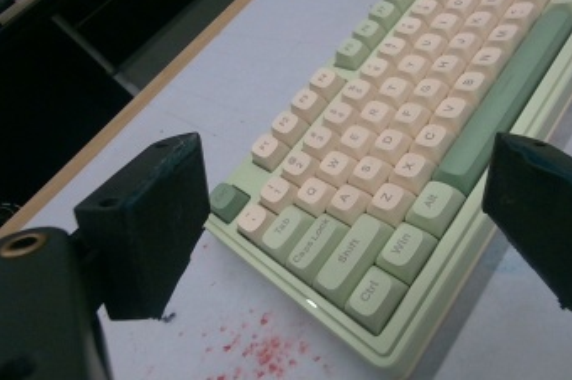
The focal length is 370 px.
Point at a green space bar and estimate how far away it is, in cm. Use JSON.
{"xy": [463, 165], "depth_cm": 16.1}
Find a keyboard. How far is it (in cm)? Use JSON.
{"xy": [347, 204], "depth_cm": 17.3}
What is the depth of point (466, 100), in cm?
18.4
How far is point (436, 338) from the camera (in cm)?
15.2
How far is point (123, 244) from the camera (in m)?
0.07
